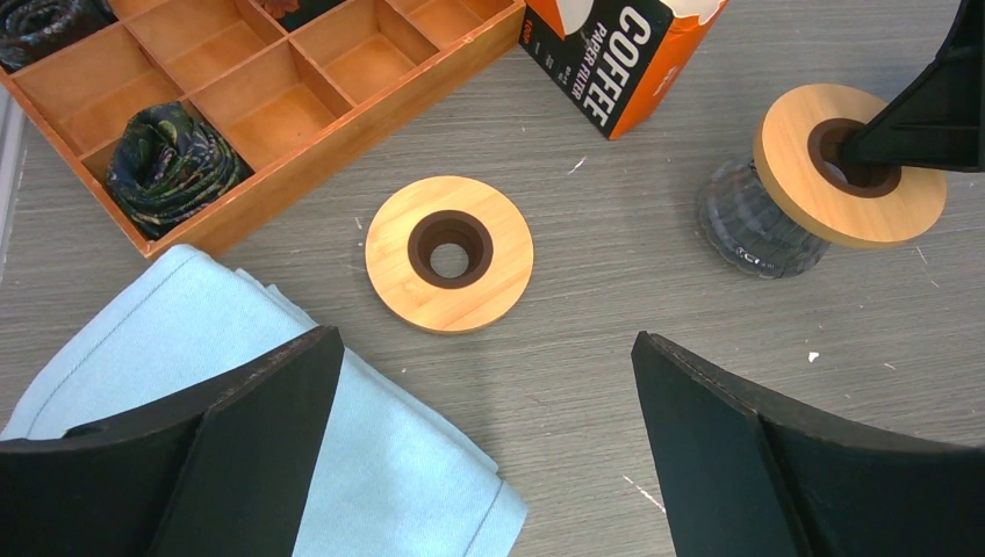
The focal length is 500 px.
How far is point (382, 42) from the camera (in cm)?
44.0
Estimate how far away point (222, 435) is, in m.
0.085
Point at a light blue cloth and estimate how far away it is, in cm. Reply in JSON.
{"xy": [408, 496], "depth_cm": 28.0}
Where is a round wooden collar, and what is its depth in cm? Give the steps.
Pixel: (446, 209)
Opposite edges: (365, 254), (532, 254)
Size in the image = 532 − 365 = 167 px
Physical size ≈ 11.9 cm
Depth = focal length × physical size ÷ size in the image = 500 × 11.9 ÷ 167 = 35.6 cm
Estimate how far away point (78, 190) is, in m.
0.371
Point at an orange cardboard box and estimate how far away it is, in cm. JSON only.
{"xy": [613, 46], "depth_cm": 36.8}
